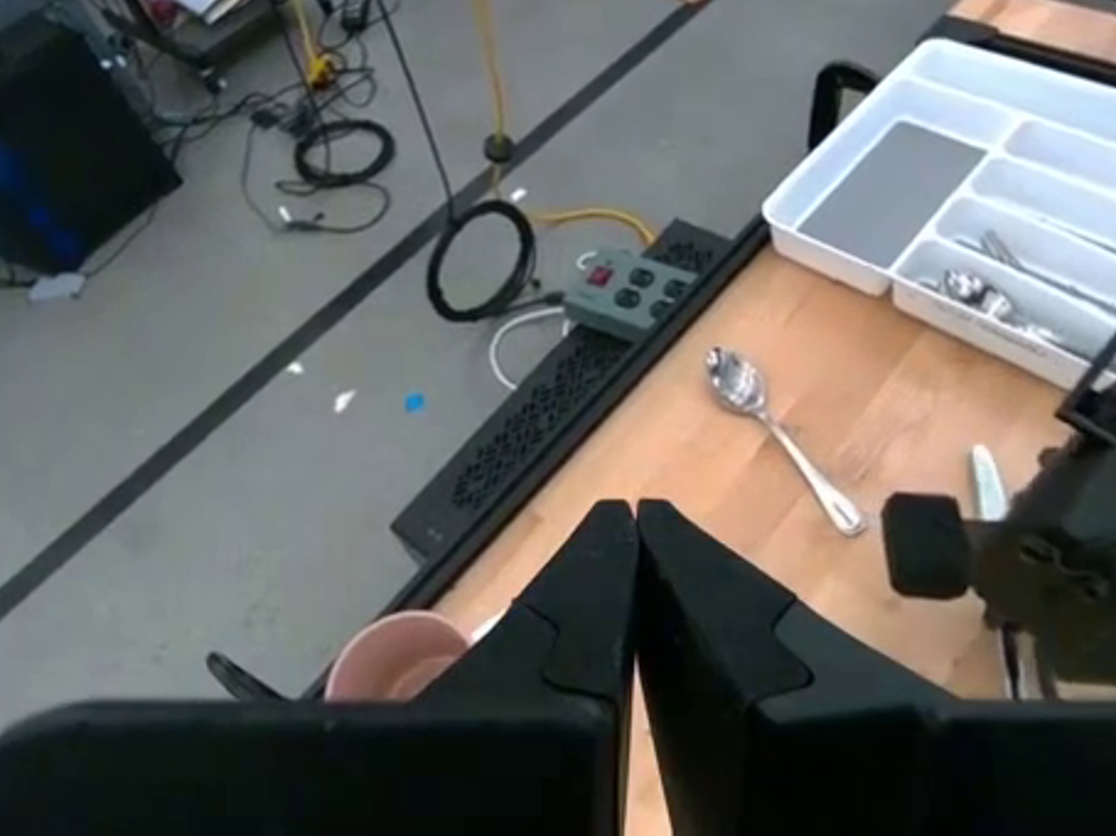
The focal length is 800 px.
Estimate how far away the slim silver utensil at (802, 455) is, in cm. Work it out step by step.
True size: about 17.4 cm
Edges: (709, 355), (867, 524)
Apparent size = sqrt((867 - 709)^2 + (524 - 355)^2) = 231 px
Depth = focal length * true size / apparent size = 800 * 17.4 / 231 = 60.3 cm
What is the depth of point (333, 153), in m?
2.31
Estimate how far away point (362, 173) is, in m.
2.23
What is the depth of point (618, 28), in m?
2.44
